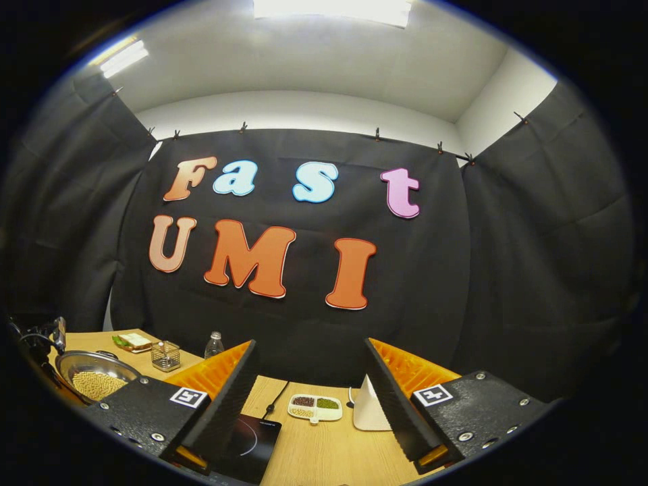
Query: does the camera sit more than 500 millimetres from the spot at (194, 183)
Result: yes
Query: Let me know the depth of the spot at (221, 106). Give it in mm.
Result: 1362 millimetres
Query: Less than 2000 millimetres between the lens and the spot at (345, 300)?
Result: yes
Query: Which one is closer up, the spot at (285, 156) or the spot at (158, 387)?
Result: the spot at (158, 387)
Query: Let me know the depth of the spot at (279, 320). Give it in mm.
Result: 713 millimetres
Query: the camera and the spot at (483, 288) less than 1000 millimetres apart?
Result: yes
